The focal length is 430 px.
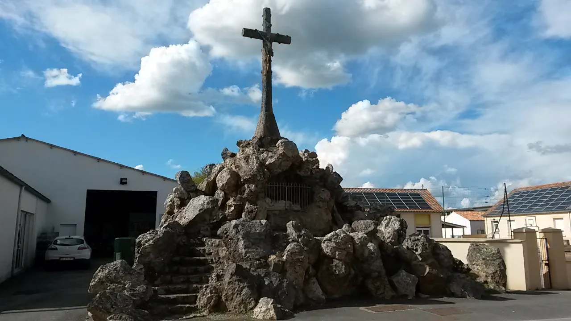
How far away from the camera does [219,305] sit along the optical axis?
961cm

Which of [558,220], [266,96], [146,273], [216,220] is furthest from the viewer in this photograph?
[558,220]

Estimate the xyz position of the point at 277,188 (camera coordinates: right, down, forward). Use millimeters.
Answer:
(-263, 953, 14492)

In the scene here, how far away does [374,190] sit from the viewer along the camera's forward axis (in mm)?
36812

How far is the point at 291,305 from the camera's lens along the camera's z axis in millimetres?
9883

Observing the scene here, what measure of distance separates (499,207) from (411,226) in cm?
671

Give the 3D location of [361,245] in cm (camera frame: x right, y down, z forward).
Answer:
(207, 232, 1175)

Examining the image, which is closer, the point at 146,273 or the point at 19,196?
the point at 146,273

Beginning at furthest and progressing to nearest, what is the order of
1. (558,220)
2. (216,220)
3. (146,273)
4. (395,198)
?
(395,198)
(558,220)
(216,220)
(146,273)

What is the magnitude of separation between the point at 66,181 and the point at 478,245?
20.6m

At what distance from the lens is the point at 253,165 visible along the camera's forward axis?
45.3 feet

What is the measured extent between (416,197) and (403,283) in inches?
1000

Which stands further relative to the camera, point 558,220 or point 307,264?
point 558,220

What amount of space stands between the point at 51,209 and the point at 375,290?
61.8ft

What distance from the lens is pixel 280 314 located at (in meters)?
8.96

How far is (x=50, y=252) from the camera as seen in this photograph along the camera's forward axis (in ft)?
59.8

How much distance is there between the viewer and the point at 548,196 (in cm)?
2914

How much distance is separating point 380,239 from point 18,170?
19.7 m

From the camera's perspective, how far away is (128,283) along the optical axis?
9.42 metres

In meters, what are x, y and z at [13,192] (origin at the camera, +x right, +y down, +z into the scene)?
(-9.82, 1.17, 15.54)

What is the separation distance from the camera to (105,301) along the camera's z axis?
8.63 metres

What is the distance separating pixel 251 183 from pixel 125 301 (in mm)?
5655
